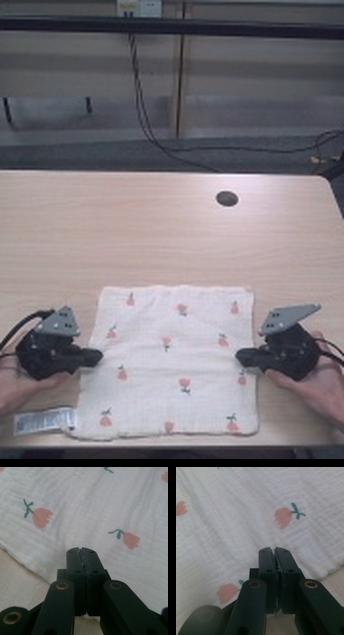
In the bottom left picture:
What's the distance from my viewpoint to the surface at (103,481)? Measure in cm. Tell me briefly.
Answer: Roughly 17.1 cm.
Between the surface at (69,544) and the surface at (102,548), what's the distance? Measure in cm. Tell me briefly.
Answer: Estimated: 2.6 cm.
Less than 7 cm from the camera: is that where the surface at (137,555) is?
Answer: no
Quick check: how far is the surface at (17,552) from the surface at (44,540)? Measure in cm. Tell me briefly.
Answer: Somewhere around 2.3 cm.
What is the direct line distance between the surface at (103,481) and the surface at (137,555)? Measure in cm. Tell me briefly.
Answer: Straight line: 9.2 cm.
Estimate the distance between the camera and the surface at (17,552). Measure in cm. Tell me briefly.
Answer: It's 11.1 cm away.
